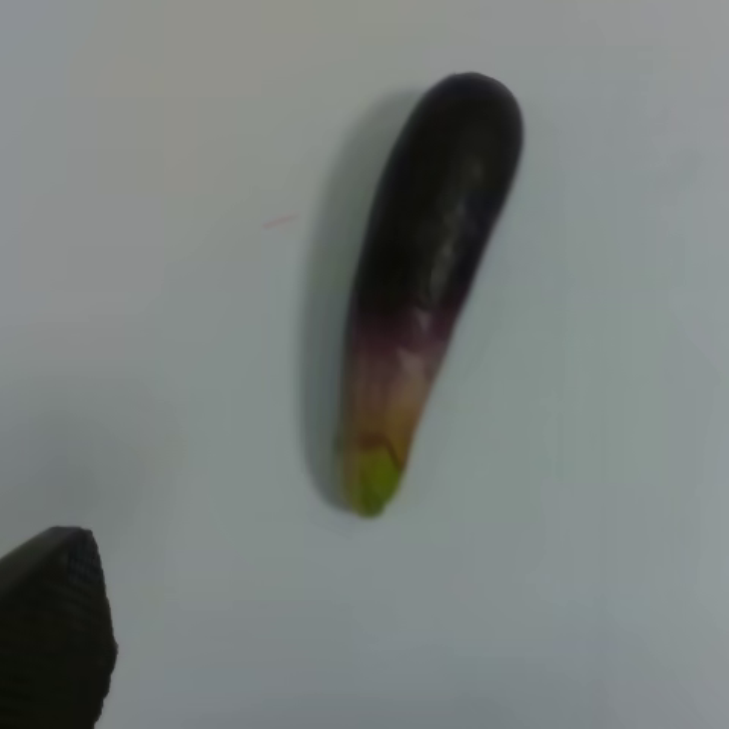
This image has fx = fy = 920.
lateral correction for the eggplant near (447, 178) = 5 millimeters left.
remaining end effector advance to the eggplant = 197 millimeters.
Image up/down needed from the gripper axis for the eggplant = Up.
